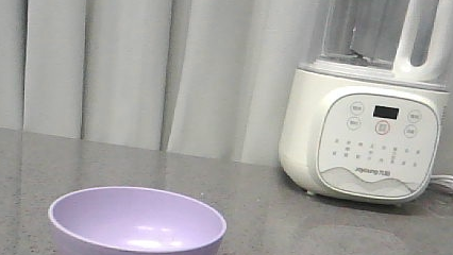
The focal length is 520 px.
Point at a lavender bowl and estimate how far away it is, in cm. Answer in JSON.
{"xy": [169, 236], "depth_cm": 45.7}
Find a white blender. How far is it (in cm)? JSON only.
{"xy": [368, 100], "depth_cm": 65.7}
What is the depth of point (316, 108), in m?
0.69
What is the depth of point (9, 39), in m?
0.82
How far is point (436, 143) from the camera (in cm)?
67.9
